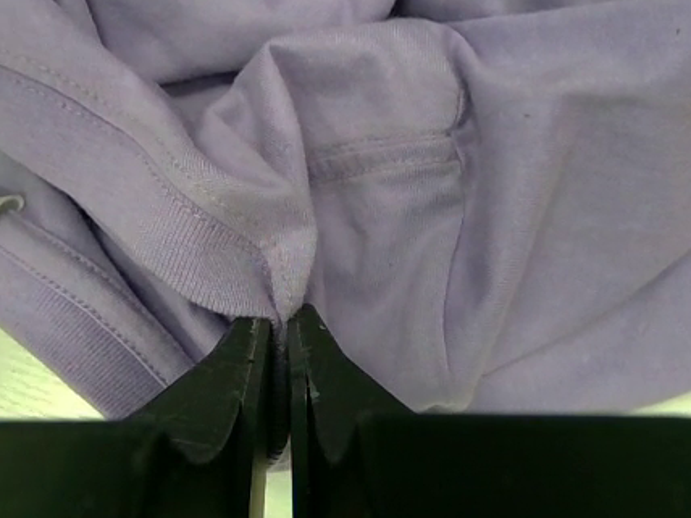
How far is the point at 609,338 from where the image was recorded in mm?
198

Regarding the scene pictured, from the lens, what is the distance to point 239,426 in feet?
0.269

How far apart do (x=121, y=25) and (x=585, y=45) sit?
0.129 metres

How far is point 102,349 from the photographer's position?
151 millimetres

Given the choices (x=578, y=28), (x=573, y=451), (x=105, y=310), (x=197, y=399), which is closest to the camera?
(x=573, y=451)

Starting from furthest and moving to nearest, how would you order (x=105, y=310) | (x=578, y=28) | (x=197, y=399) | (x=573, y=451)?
(x=578, y=28), (x=105, y=310), (x=197, y=399), (x=573, y=451)

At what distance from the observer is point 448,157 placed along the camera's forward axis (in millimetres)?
180

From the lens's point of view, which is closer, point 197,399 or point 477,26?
point 197,399

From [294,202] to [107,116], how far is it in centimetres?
4.8

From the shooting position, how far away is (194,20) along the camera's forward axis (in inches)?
6.89

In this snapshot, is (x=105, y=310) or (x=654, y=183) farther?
(x=654, y=183)

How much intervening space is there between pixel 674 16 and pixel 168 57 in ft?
0.443

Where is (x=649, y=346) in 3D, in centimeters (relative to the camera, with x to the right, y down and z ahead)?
(8.9, 2.5, 19.8)

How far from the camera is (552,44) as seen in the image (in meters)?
0.177

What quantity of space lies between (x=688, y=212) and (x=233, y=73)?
13.6cm

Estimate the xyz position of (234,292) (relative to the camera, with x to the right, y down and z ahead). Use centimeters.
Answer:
(-2.5, 0.8, 14.2)

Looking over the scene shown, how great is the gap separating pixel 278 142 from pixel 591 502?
0.443ft

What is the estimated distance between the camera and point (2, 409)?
0.621 feet

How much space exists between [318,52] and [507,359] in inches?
4.07

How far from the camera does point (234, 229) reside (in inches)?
5.59

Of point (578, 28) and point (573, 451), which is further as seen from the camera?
point (578, 28)

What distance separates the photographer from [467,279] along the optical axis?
183mm

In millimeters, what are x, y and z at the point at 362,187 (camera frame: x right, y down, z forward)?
(4, -20, 177)
